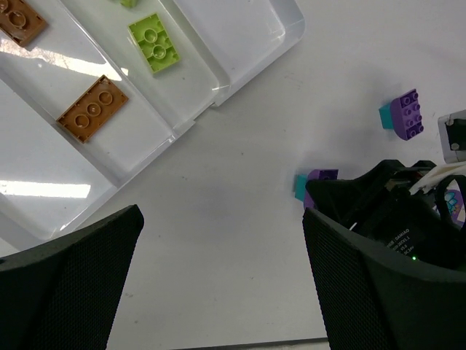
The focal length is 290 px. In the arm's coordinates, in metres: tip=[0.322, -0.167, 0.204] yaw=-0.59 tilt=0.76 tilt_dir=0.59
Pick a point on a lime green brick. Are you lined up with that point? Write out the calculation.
Lime green brick: pixel (155, 44)
Where the gripper would land if lowered straight down: (170, 161)
Error right in the picture ≈ -0.015 m
Error up in the picture ≈ 0.118 m
Picture right, in the arm's axes = (cos(yaw), sin(yaw)) = (cos(-0.59), sin(-0.59)) = (0.831, -0.556)
Picture up, in the arm's axes = (-sin(yaw), cos(yaw)) = (0.556, 0.831)
Move = error right * picture right + error up * picture up = -0.015 * (0.831, -0.556) + 0.118 * (0.556, 0.831) = (0.053, 0.106) m
Goal = tip + move = (0.322, -0.167) + (0.053, 0.106) = (0.375, -0.061) m
Distance to move = sqrt(0.053^2 + 0.106^2) = 0.119 m
Lined up (within 0.02 m)? 0.119 >= 0.02, so no
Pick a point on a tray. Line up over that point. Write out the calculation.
Tray: pixel (247, 28)
Where the gripper would land if lowered straight down: (170, 161)
Error right in the picture ≈ 0.089 m
Error up in the picture ≈ 0.150 m
Picture right, in the arm's axes = (cos(yaw), sin(yaw)) = (cos(-0.59), sin(-0.59)) = (0.831, -0.556)
Picture up, in the arm's axes = (-sin(yaw), cos(yaw)) = (0.556, 0.831)
Move = error right * picture right + error up * picture up = 0.089 * (0.831, -0.556) + 0.150 * (0.556, 0.831) = (0.157, 0.075) m
Goal = tip + move = (0.322, -0.167) + (0.157, 0.075) = (0.479, -0.092) m
Distance to move = sqrt(0.157^2 + 0.075^2) = 0.174 m
Lined up before the move (within 0.02 m)? 0.174 >= 0.02, so no
